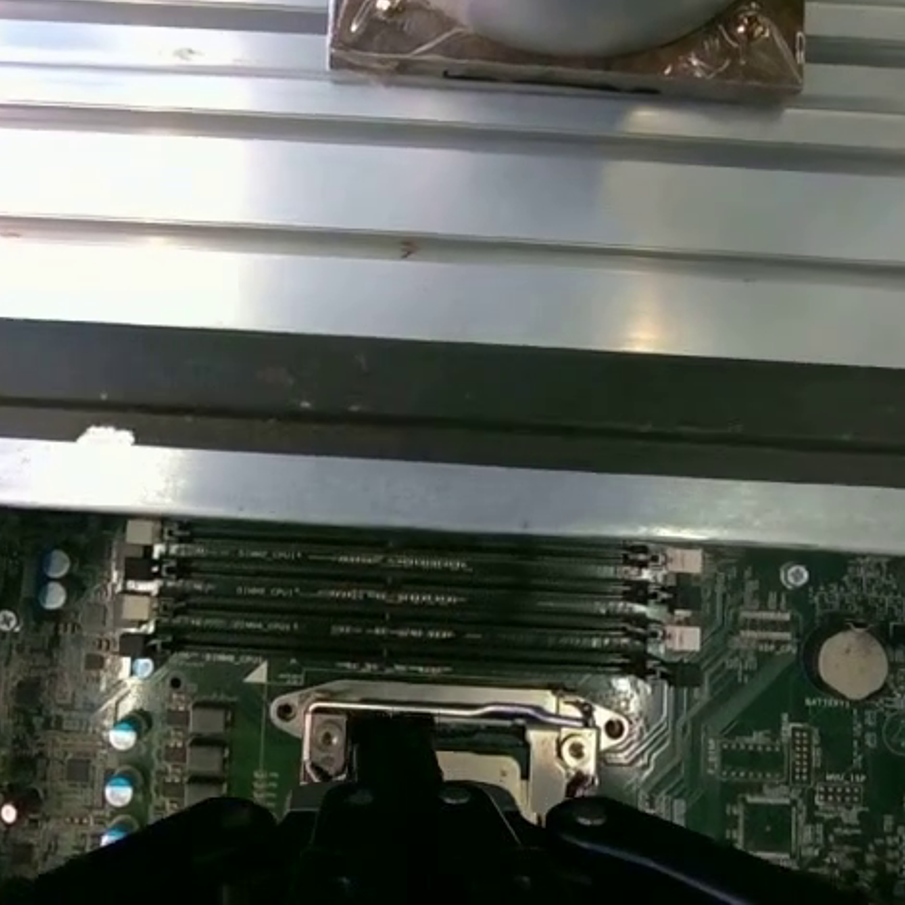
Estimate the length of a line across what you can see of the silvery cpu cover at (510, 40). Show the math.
True span ≈ 15.8 cm
Edges: (331, 40), (804, 40)
Span in pixels = 804 - 331 = 473 px
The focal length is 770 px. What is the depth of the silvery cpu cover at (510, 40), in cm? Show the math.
Depth = focal length * true span / span in pixels = 770 * 15.8 / 473 = 25.7 cm
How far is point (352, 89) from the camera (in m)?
0.259
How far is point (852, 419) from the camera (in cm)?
7.5
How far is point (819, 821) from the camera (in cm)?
21.5
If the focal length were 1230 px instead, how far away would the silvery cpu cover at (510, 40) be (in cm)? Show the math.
Depth = focal length * true span / span in pixels = 1230 * 15.8 / 473 = 41.1 cm
